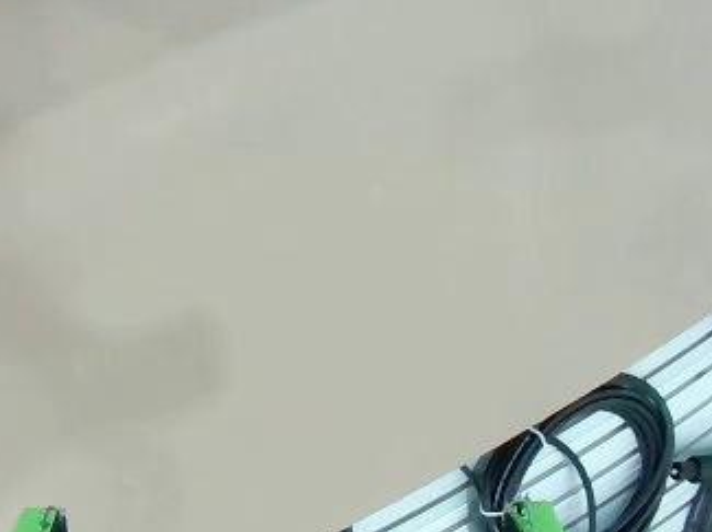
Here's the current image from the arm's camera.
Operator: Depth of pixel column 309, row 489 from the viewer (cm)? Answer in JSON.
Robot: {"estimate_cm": 34.8}
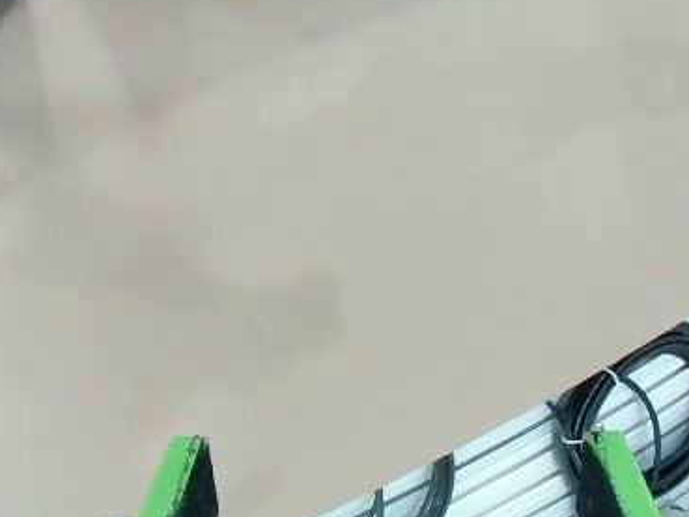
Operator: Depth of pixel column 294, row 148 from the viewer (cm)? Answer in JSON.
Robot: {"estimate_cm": 30.2}
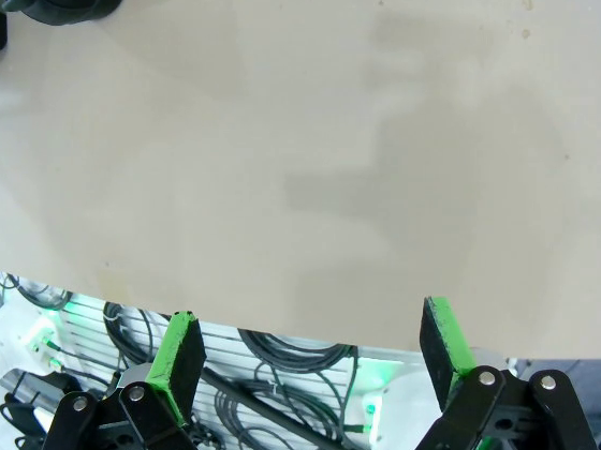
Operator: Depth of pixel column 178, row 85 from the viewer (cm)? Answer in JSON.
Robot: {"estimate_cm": 27.9}
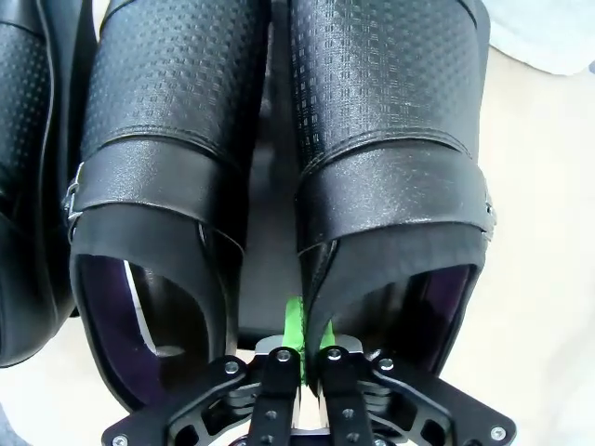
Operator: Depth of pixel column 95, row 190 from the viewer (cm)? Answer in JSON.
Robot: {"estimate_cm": 9.7}
